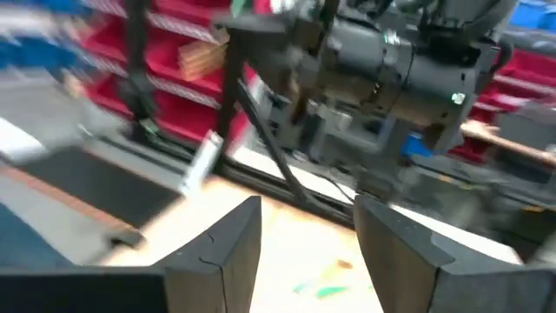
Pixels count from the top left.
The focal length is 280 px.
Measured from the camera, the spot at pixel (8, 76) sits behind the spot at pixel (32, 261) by 2.114 meters.
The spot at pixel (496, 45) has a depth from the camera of 0.216 meters.
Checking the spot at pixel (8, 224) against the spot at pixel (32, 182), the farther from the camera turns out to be the spot at pixel (32, 182).
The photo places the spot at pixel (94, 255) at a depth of 0.415 meters.
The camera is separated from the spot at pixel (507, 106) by 2.439 meters.
